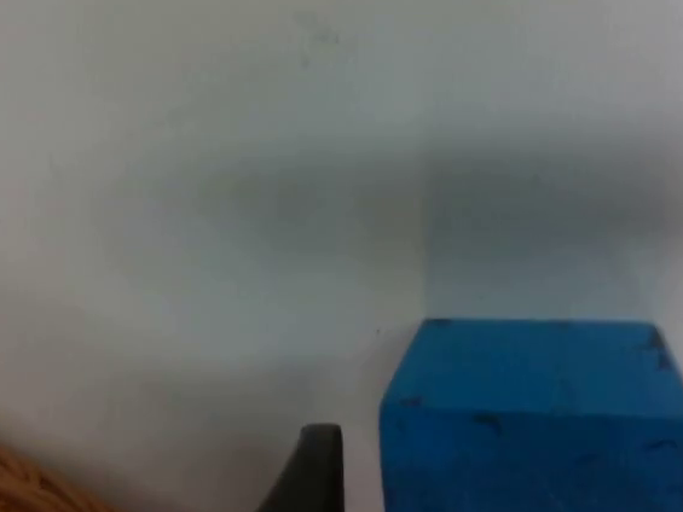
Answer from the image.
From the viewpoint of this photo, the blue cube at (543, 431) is 11.2 centimeters away.
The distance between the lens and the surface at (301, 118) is 16.5 centimeters.
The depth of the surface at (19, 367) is 20.1 centimeters.
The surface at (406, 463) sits 11.9 centimeters from the camera.
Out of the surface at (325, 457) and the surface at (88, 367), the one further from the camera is the surface at (88, 367).
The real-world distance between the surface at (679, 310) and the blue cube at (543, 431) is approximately 5.6 centimeters.
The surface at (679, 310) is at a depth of 15.1 centimeters.
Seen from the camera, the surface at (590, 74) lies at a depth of 14.7 centimeters.
